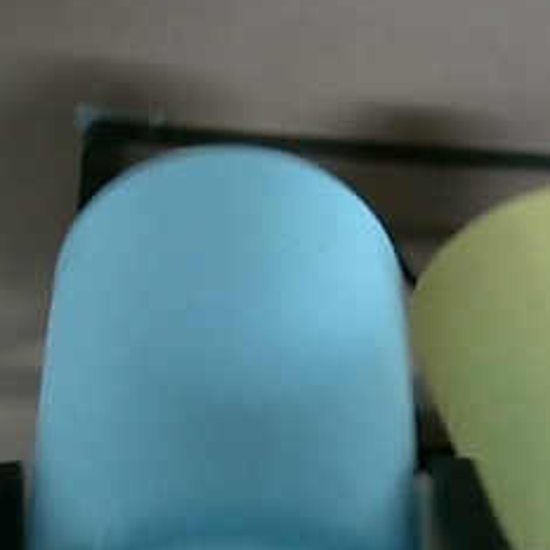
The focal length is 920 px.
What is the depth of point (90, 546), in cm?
12.4
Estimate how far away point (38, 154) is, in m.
0.284
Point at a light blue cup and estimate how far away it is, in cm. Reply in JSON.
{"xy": [225, 539], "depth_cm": 12.1}
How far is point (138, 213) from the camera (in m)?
0.171
